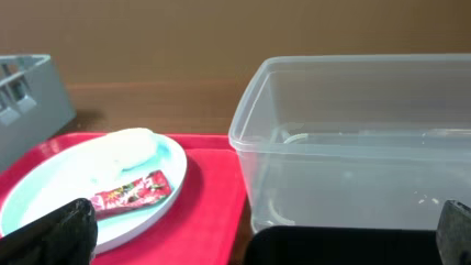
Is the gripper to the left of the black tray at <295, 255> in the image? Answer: yes
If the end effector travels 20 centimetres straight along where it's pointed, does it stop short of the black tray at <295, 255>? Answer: no
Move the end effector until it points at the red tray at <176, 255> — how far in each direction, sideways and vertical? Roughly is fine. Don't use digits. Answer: left: eight centimetres, down: nineteen centimetres
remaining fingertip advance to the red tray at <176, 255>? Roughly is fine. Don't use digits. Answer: fourteen centimetres
